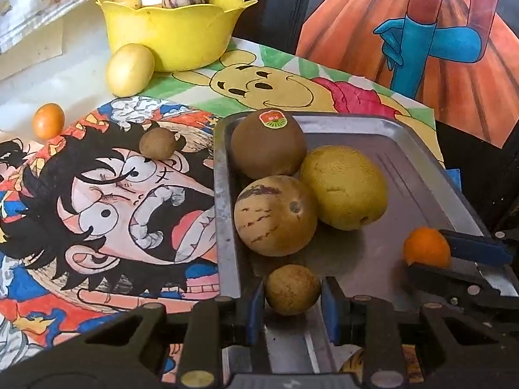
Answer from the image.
- required jaw opening for the striped melon-like fruit at pixel x=275, y=215: 5 cm
- nearer item, the pale yellow fruit at pixel x=130, y=69 vs the yellow-green pear: The yellow-green pear
- the metal tray range from camera: 33 cm
- less depth (the kiwi vs the small brown round fruit at pixel x=293, y=288): The small brown round fruit
